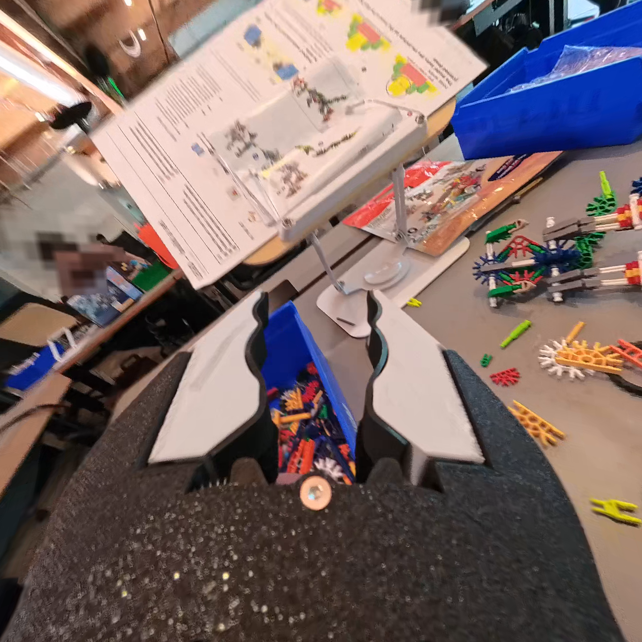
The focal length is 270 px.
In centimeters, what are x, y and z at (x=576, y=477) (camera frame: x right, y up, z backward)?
(17.4, -10.7, -18.3)

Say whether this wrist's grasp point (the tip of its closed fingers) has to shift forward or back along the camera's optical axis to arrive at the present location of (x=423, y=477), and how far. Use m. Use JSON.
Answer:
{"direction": "back", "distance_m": 0.088}

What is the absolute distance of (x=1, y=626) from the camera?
0.368m

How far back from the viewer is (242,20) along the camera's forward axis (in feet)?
1.196

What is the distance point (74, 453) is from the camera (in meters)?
2.190

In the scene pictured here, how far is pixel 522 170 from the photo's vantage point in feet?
1.330

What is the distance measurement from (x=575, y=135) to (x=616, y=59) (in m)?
0.136

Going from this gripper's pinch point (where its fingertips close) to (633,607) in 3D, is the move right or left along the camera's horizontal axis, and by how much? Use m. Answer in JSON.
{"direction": "right", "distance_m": 0.164}

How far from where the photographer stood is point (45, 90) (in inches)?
131.82

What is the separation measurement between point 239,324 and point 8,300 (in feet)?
7.027

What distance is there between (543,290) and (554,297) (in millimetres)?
22

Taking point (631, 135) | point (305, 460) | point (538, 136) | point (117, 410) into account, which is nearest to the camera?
point (305, 460)

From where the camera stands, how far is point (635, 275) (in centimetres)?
22.5

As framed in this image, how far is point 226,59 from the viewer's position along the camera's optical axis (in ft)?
1.177

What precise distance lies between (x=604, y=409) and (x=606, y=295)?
0.385 feet

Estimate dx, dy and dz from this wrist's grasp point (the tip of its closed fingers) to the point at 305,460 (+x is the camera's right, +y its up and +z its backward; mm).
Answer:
(-16, -161, -128)

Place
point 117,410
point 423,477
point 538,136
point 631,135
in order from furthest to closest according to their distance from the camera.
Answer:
point 117,410 → point 538,136 → point 631,135 → point 423,477

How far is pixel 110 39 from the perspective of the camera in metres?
4.496

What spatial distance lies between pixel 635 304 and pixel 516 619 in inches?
12.50

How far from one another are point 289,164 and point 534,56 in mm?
591

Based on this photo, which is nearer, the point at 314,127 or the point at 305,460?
the point at 305,460

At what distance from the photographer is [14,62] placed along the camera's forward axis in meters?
2.751

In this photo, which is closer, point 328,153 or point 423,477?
point 423,477

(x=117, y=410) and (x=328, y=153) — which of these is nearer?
(x=328, y=153)

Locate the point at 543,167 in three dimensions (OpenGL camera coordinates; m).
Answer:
(0.318, 0.220, -0.386)

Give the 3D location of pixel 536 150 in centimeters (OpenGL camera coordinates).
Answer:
(36.1, 28.6, -45.2)

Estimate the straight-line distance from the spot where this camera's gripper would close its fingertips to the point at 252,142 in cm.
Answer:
28.0
